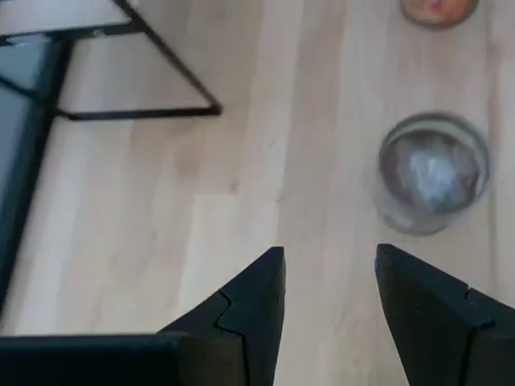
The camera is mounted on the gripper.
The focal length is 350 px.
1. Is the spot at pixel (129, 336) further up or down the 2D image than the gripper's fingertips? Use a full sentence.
The spot at pixel (129, 336) is further down in the 2D image.
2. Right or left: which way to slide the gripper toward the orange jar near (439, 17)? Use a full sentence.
The orange jar near (439, 17) is positioned to the gripper's right.
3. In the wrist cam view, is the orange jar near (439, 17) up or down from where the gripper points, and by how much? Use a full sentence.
In the gripper frame, the vertical correction needed to align with the orange jar near (439, 17) is 0.105 m up.
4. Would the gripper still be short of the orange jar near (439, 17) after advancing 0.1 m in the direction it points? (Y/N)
Y
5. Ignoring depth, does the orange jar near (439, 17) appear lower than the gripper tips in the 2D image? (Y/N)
N.
